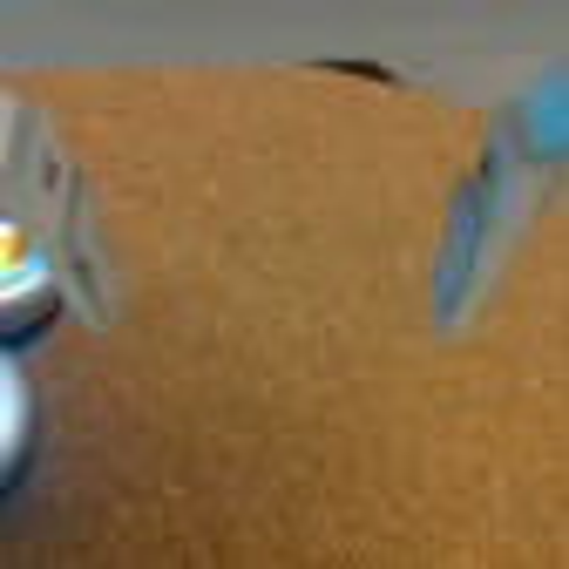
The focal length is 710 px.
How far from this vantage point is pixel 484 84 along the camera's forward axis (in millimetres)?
954

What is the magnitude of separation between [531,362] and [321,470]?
143mm

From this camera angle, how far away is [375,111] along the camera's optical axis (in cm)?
47.2

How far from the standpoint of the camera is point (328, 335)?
14.49 inches

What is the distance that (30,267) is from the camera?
0.977ft

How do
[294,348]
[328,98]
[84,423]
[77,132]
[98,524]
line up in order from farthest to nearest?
1. [328,98]
2. [77,132]
3. [294,348]
4. [84,423]
5. [98,524]

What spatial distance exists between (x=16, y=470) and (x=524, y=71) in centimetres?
84.7

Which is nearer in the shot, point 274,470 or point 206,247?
point 274,470

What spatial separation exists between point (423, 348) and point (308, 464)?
3.74 inches

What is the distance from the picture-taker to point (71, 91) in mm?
405

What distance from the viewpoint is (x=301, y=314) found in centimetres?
37.0

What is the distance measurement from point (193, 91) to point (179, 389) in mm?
196

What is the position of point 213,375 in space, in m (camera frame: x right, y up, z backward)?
(-0.037, -0.043, -0.338)

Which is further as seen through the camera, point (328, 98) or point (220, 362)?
point (328, 98)

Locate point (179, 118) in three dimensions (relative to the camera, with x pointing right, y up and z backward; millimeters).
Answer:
(-65, 98, -418)

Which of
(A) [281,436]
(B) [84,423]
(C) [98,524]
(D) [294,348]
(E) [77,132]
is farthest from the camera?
(E) [77,132]

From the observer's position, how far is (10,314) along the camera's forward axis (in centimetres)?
29.4

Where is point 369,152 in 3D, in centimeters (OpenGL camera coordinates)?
(4.9, 8.4, -44.9)

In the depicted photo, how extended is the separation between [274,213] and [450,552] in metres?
0.20

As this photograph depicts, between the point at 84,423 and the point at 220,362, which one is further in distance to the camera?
the point at 220,362

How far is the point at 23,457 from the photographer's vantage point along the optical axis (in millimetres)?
278

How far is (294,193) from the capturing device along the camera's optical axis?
1.356 feet

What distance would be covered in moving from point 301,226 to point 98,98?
0.14 meters
